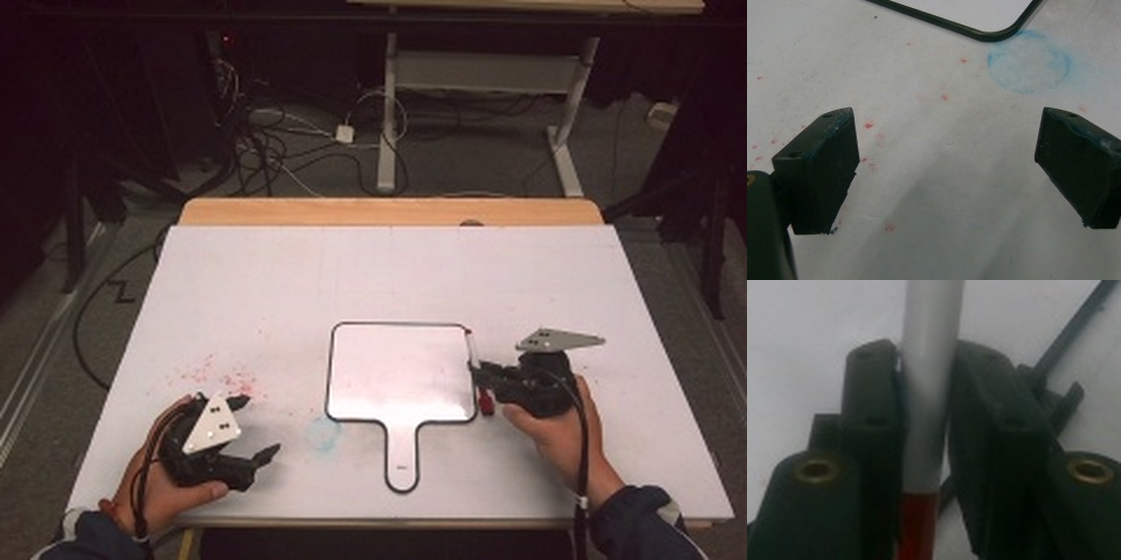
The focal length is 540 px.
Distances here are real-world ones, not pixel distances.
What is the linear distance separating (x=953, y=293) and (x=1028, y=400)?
2.2 centimetres

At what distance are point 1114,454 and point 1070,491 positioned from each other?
0.256 feet

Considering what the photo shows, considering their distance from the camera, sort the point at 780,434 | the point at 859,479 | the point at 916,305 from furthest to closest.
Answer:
the point at 780,434
the point at 916,305
the point at 859,479

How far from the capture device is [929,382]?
0.310ft

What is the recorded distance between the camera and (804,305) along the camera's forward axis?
175 mm

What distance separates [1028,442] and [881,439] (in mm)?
20

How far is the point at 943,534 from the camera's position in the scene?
0.411 ft

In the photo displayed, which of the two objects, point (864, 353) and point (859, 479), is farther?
point (864, 353)

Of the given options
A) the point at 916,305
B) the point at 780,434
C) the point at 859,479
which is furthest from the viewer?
the point at 780,434

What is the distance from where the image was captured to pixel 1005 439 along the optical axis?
0.076m

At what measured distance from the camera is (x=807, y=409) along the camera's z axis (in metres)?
0.155

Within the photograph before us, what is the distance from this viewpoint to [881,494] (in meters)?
0.078

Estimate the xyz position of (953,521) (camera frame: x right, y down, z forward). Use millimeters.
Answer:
(4, 22, 123)

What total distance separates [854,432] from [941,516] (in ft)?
0.173

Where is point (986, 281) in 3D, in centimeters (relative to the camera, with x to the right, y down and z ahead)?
(1.6, -4.4, 17.1)

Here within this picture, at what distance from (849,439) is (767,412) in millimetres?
88

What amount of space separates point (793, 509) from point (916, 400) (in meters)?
0.038

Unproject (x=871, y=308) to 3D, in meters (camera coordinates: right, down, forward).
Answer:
(-0.020, -0.036, 0.171)

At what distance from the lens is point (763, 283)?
0.182 meters

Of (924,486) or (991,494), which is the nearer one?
(991,494)

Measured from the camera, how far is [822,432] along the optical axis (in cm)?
8.5

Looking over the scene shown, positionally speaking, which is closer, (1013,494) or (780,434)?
(1013,494)

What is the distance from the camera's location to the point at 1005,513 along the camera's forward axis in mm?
80
